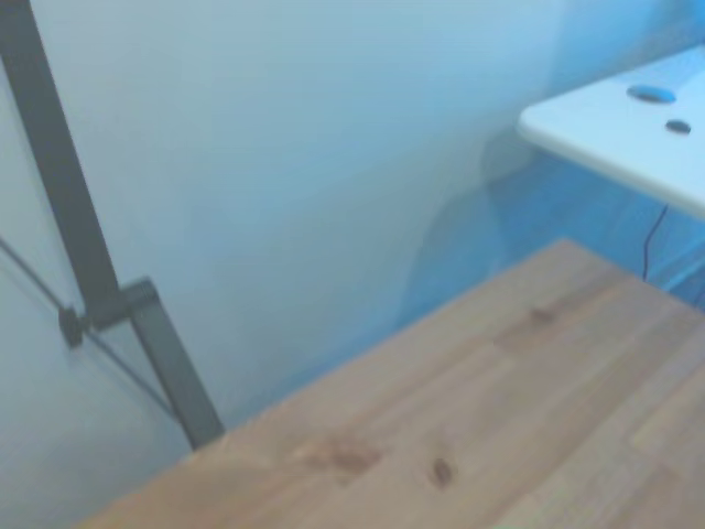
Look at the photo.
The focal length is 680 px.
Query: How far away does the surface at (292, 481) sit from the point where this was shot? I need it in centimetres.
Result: Roughly 47.0 centimetres.
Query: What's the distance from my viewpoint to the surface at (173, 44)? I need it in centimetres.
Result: Around 65.9 centimetres.
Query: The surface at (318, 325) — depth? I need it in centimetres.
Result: 98.2 centimetres, roughly.
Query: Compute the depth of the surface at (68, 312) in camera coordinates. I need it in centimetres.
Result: About 66.6 centimetres.
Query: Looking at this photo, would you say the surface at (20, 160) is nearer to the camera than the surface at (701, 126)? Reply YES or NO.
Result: YES
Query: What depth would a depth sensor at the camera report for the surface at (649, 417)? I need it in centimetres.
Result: Looks like 52.4 centimetres.
